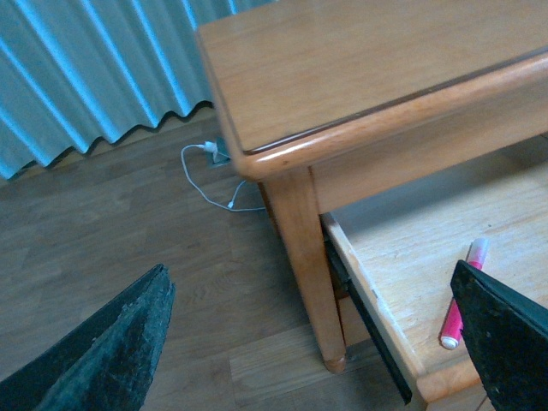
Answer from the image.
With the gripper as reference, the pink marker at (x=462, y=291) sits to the right.
